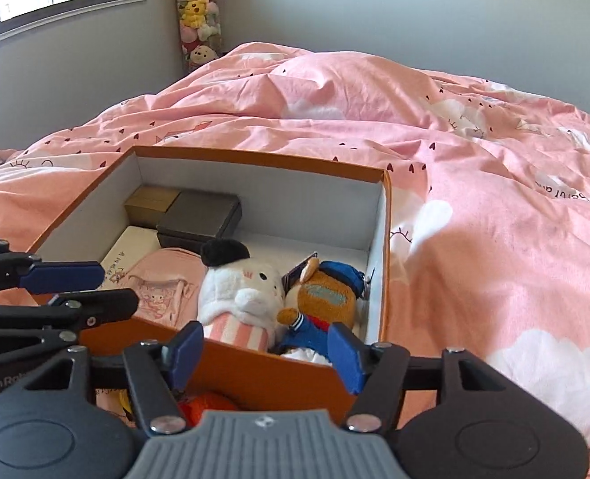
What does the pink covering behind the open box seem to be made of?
It seems to be made of soft, wrinkled fabric.
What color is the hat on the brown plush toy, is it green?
Blue
dist point (x=338, y=348) to the spot located at (x=243, y=296)? In centimeters, please. Tell me briefly.
13.7 cm or so.
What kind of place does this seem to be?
It looks like a bedroom, with bedding spread out behind an open box.
